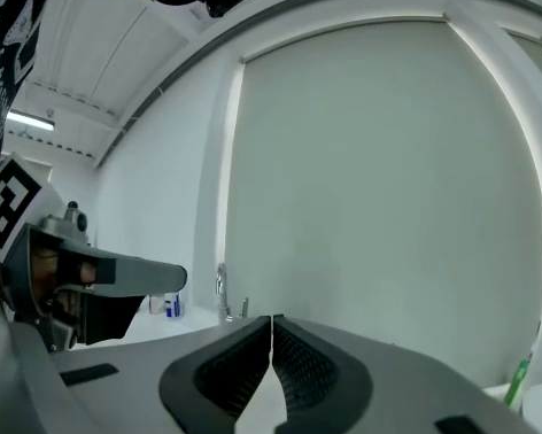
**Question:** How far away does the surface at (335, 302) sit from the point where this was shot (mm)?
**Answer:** 608 mm

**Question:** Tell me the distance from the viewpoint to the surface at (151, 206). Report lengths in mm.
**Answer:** 1019 mm

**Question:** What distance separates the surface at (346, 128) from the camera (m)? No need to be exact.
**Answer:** 0.72 m

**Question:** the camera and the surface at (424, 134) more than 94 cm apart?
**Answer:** No

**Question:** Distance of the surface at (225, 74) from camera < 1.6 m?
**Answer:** Yes

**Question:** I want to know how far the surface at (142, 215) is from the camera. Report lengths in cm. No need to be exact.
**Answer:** 106 cm

